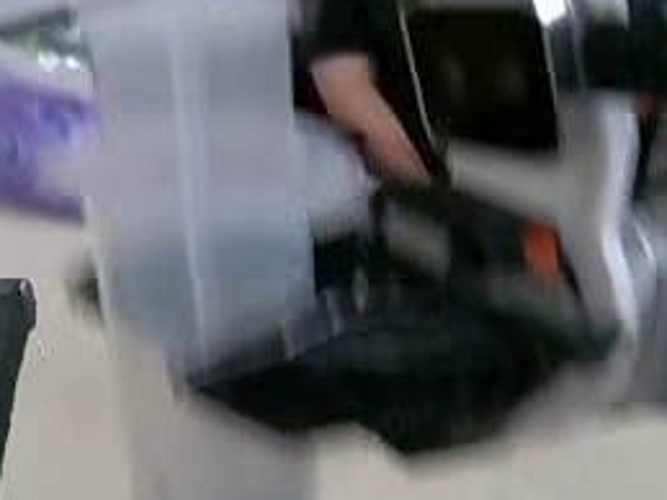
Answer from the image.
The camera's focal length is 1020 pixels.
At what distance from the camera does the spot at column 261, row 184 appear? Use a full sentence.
The z-distance from the camera to the spot at column 261, row 184 is 0.180 m.
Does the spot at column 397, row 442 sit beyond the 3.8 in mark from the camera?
Yes
